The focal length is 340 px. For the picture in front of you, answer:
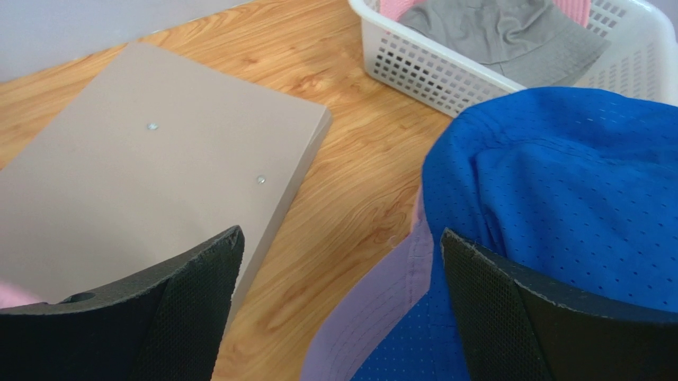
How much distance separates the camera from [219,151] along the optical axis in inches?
13.06

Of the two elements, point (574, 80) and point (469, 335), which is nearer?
point (469, 335)

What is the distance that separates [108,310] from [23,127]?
0.37 m

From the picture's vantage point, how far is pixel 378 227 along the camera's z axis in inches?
13.47

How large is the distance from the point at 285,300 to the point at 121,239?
0.475ft

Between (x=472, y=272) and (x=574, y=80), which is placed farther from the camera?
(x=574, y=80)

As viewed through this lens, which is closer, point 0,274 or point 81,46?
point 0,274

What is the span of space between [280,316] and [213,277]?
0.19 m

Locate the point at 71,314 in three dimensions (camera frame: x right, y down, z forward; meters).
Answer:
(-0.046, 0.020, 0.057)

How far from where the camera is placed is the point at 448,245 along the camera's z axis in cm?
13.9

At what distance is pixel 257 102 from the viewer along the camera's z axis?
0.37 m

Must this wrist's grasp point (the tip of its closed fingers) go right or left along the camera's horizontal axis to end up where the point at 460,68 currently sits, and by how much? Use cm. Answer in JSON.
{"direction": "right", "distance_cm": 11.2}

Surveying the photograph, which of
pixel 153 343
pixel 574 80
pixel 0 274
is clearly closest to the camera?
pixel 153 343

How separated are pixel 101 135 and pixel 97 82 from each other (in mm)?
68

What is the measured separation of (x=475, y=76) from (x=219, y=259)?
299 mm

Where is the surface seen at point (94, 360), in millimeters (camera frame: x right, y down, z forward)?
(-45, 30, 61)

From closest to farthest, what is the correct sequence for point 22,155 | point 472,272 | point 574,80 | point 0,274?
point 472,272 < point 0,274 < point 22,155 < point 574,80

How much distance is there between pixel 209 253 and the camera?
11.3 cm

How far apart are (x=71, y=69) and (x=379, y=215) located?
0.35m

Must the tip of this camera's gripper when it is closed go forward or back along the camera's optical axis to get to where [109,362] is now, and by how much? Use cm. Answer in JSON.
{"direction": "back", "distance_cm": 8.4}

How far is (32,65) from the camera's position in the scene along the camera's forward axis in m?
0.34

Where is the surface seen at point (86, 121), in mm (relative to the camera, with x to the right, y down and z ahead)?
(-248, -69, 328)

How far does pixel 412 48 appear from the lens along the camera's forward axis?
337mm

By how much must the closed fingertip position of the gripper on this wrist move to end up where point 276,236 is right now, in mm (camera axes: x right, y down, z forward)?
(-61, 21, 170)

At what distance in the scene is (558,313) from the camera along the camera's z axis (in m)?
0.07

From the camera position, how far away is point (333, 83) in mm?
412

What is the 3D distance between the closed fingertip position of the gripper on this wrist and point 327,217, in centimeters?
18.8
